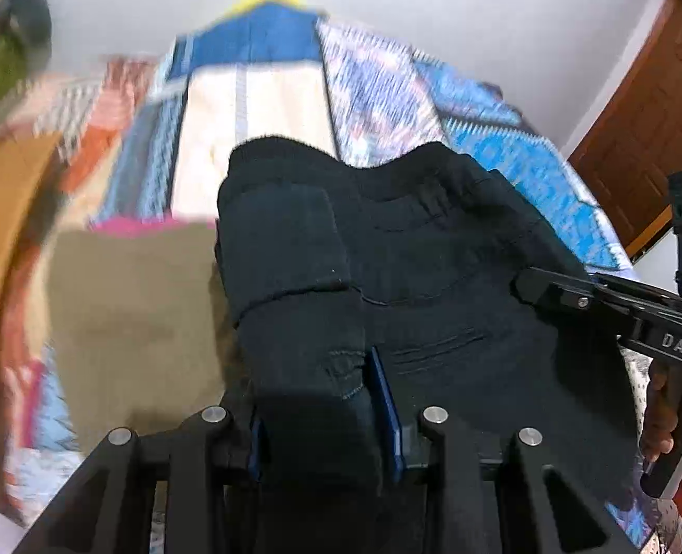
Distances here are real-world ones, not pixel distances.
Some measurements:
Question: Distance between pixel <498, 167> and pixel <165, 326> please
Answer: 415 millimeters.

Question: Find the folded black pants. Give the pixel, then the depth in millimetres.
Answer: <429, 261>, 158 millimeters

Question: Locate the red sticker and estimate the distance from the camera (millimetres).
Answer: Not visible.

